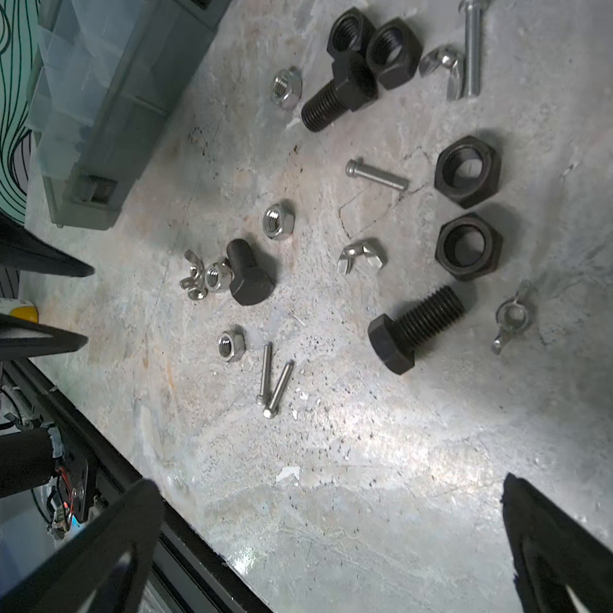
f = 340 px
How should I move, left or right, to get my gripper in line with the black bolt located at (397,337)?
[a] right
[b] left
[a]
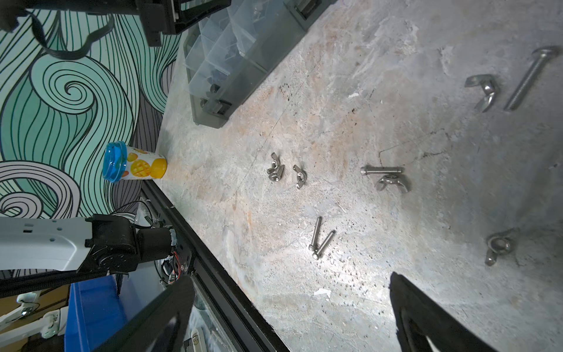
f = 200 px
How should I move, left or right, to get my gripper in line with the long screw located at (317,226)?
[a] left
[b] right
[b]
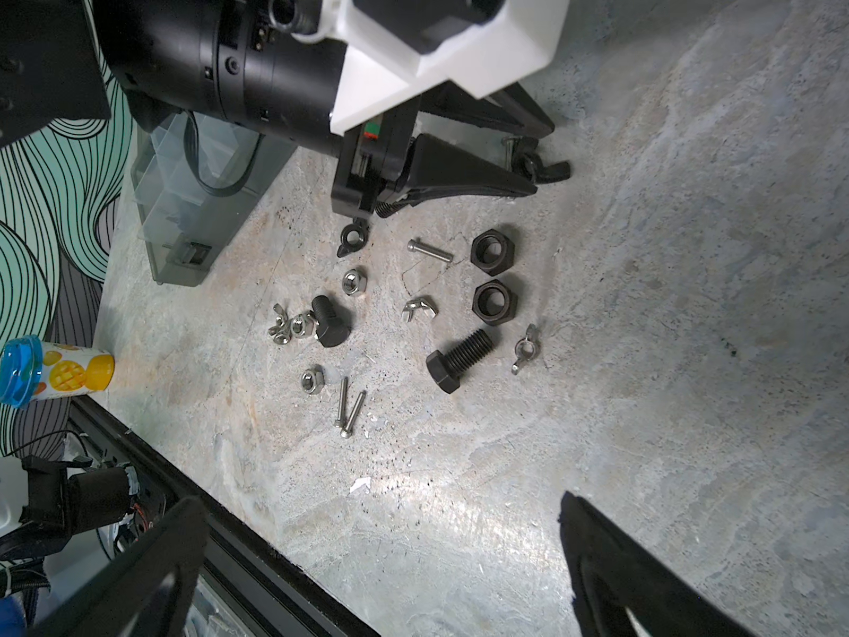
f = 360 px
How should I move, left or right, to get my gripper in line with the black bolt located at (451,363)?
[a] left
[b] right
[b]
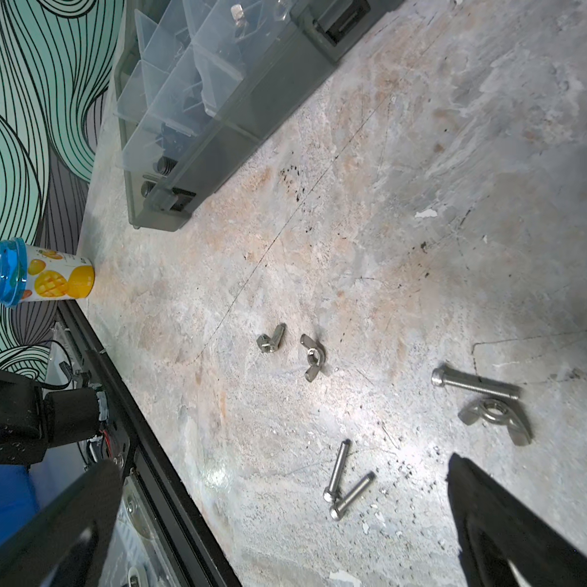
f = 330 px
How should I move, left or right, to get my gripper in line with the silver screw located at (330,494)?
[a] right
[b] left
[a]
